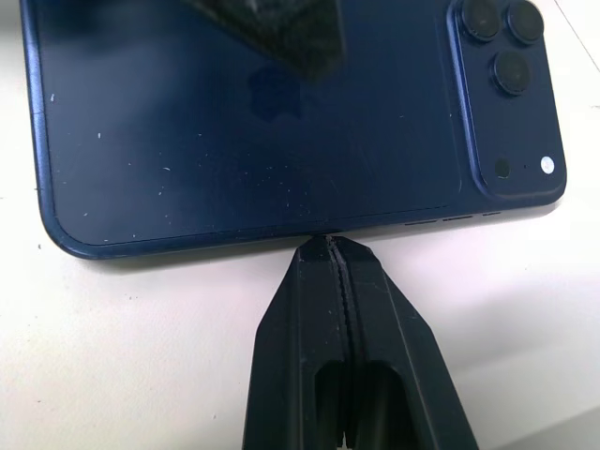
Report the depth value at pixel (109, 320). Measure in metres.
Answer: 0.090 m.
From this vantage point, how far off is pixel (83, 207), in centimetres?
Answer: 8.0 cm.
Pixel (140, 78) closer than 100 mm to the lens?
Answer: Yes.
